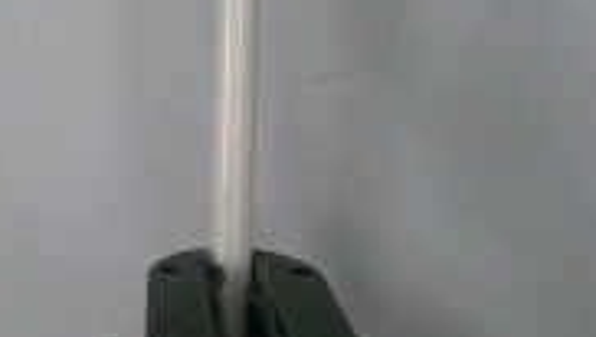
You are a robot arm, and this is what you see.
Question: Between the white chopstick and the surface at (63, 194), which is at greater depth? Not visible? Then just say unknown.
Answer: the surface at (63, 194)

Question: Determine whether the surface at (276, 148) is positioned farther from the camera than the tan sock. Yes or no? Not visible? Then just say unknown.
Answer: unknown

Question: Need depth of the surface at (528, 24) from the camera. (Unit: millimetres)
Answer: 142mm

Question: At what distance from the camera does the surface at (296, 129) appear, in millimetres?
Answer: 138mm

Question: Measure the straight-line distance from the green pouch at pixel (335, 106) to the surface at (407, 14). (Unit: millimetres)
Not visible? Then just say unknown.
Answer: unknown

